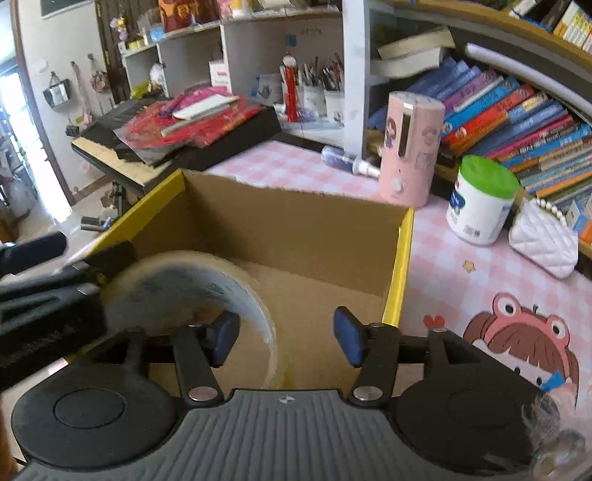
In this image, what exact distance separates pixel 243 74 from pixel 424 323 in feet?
2.449

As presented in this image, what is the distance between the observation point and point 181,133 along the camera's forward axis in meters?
0.526

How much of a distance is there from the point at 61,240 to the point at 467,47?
54.0cm

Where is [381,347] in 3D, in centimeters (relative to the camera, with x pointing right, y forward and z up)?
(2.6, 7.9, -3.2)

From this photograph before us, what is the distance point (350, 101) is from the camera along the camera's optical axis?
1.427 feet

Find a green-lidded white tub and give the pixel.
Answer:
[481, 201]

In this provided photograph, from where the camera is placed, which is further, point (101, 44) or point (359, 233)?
point (101, 44)

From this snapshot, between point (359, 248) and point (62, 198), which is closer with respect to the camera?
point (359, 248)

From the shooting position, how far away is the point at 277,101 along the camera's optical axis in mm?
755

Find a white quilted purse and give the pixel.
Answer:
(544, 240)

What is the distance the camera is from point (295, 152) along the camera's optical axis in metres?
0.554

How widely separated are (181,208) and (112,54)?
2.245 meters

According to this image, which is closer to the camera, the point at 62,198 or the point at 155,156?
the point at 155,156

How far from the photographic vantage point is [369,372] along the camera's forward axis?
0.065 meters

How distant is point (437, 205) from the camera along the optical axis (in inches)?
16.06

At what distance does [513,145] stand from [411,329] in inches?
14.77

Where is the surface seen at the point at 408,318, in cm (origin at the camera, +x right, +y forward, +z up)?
(11.7, 26.7, -8.0)

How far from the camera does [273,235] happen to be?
0.287m

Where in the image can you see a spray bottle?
(349, 161)

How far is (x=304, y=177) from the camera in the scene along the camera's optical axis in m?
0.479
